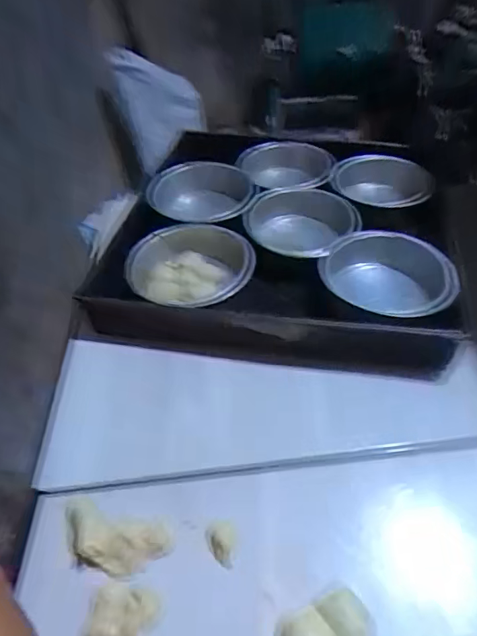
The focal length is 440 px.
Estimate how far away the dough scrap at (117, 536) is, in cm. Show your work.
Opposite edges: (65, 513), (172, 546)
True size ≈ 9.7 cm
Apparent size = √((172 - 65)² + (546 - 513)²) = 112 px
Depth = focal length · true size / apparent size = 440 · 9.7 / 112 = 38.1 cm
